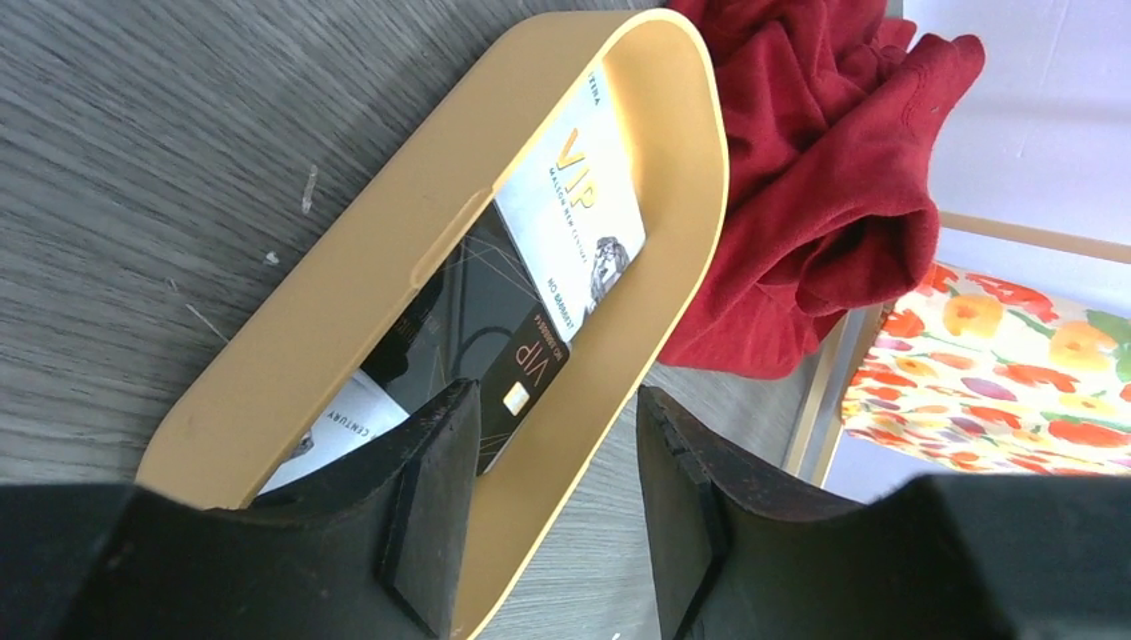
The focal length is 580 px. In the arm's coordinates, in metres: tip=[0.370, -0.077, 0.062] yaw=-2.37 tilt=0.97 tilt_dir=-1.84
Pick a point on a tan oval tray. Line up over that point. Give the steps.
Tan oval tray: at (242, 416)
Where the gripper would land: (465, 353)
Offset right in the picture ≈ -0.064 m
Offset up in the picture ≈ 0.015 m (measured parallel to the ground, though from here the point appears below the landing spot)
Picture right, in the arm's axes = (cos(yaw), sin(yaw)) = (cos(-2.37), sin(-2.37)) = (-0.717, -0.697)
Picture up, in the arm's axes = (-sin(yaw), cos(yaw)) = (0.697, -0.717)
Move = offset right × picture right + offset up × picture up = -0.064 × (-0.717, -0.697) + 0.015 × (0.697, -0.717) = (0.056, 0.034) m
Target = tip + move = (0.370, -0.077) + (0.056, 0.034) = (0.426, -0.043) m
Length of the move = √(0.056² + 0.034²) = 0.066 m
Already lined up (within 0.02 m)? 0.066 ≥ 0.02, so no
